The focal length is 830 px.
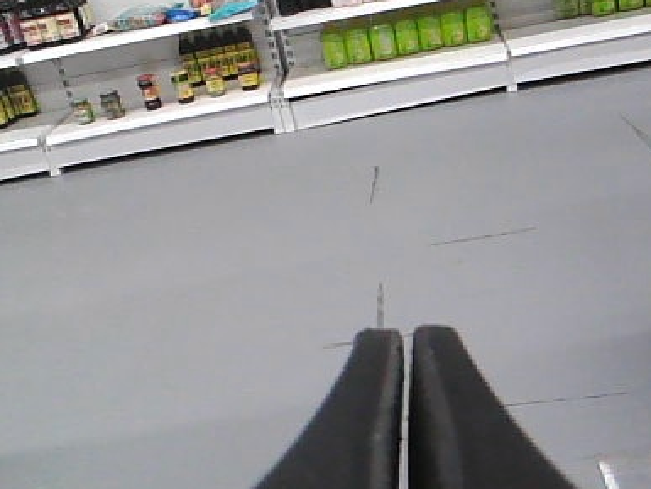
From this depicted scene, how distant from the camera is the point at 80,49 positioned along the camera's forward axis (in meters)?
3.245

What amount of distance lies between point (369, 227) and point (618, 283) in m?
0.741

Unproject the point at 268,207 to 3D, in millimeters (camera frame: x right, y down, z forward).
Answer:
(-180, -117, 2648)

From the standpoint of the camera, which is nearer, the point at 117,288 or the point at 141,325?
the point at 141,325

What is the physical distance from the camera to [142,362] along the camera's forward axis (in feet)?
6.530

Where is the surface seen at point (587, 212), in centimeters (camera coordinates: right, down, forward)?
(70.8, -8.5, 222.0)

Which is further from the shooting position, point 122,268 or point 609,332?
point 122,268

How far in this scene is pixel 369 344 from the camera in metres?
0.119

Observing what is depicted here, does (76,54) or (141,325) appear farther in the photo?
(76,54)

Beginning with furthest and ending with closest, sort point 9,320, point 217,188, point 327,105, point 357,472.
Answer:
point 327,105 > point 217,188 > point 9,320 > point 357,472

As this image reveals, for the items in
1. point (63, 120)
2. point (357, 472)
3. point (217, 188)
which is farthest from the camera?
point (63, 120)

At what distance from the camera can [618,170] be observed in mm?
2399

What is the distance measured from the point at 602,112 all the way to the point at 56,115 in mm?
2248

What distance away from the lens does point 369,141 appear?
9.839 feet

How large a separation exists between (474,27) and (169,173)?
1.311 metres

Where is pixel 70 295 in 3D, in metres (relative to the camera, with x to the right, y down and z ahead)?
(-0.693, 0.135, 2.396)

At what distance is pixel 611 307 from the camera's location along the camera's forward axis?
1.801m

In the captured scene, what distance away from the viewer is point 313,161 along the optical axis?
2.928m

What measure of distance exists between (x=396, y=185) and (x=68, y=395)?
1.134 m

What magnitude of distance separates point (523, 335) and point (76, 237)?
158.4 cm

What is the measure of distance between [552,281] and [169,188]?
152.6 cm

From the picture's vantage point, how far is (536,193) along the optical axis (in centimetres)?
236.5

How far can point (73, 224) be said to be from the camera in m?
2.887
